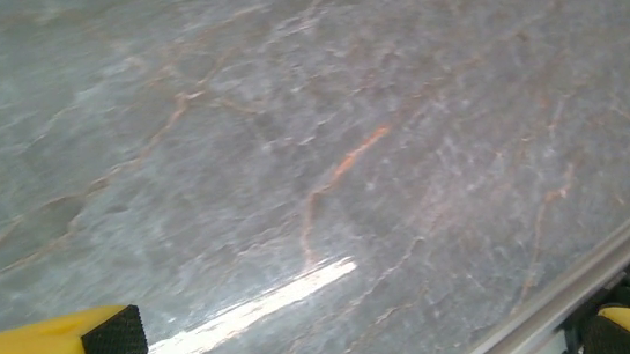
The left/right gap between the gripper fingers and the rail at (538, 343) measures sixteen centimetres to the right.
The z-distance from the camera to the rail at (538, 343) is forty-two centimetres.
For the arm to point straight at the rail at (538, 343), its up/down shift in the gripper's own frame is twenty-seven centimetres down.
